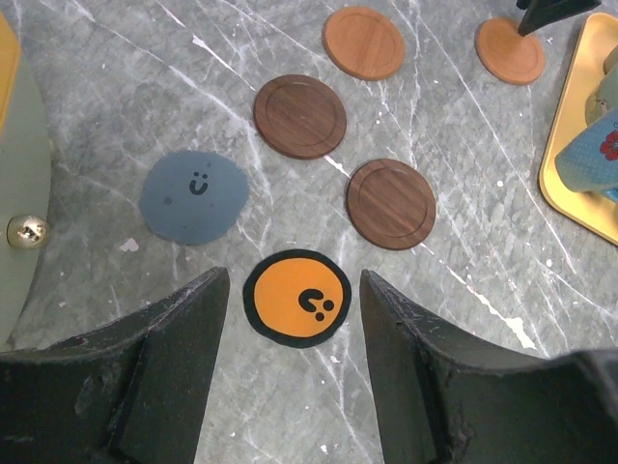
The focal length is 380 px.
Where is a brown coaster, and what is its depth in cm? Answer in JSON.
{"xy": [391, 203], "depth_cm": 35.6}
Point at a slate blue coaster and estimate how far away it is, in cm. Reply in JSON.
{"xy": [196, 190], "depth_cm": 32.4}
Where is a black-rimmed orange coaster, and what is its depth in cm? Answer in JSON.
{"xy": [296, 294], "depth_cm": 31.8}
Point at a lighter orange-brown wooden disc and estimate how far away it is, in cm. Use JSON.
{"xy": [363, 43], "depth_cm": 39.8}
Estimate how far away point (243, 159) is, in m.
0.341
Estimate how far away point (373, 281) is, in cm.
13.5
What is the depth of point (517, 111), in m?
0.428
